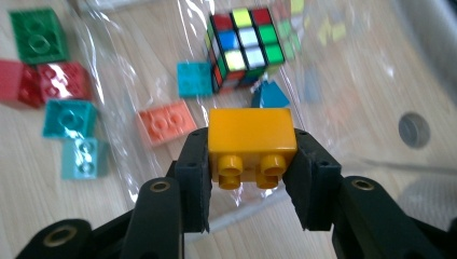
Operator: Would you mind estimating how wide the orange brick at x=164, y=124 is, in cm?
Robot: 3.0 centimetres
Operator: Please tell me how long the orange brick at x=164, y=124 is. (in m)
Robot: 0.046 metres
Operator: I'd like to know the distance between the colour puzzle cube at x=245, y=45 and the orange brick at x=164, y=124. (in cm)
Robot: 9.7 centimetres
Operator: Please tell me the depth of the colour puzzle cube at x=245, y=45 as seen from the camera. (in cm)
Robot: 19.8 centimetres
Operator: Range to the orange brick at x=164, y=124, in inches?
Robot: 8.1 inches
